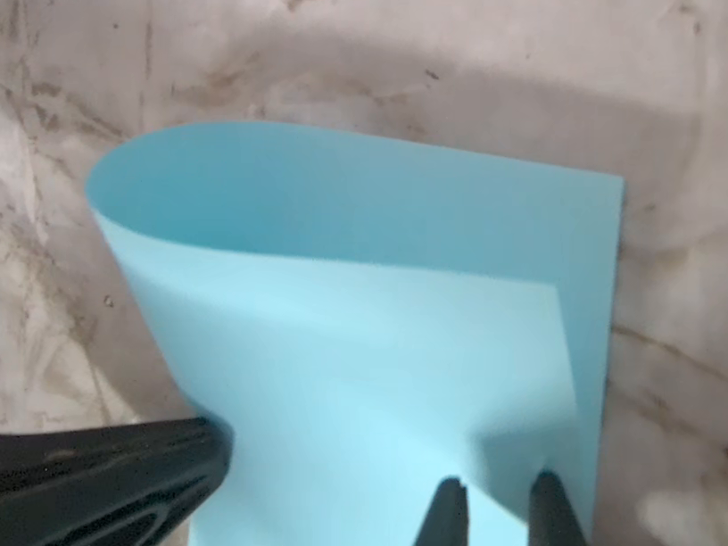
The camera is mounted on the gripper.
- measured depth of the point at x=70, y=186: 0.186 metres.
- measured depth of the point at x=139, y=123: 0.158 metres.
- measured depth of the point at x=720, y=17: 0.065 metres.
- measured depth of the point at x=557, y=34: 0.080 metres.
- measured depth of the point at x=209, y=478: 0.154 metres.
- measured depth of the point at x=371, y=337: 0.114 metres.
